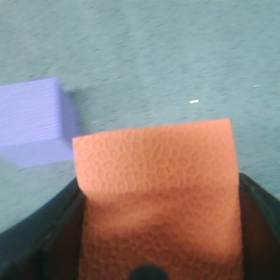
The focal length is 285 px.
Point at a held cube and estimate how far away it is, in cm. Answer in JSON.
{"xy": [28, 122], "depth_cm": 24.4}
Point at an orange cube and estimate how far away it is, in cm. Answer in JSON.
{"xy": [157, 198], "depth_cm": 9.9}
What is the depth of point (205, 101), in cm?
31.2
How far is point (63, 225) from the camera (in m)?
0.080
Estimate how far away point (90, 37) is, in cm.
35.4
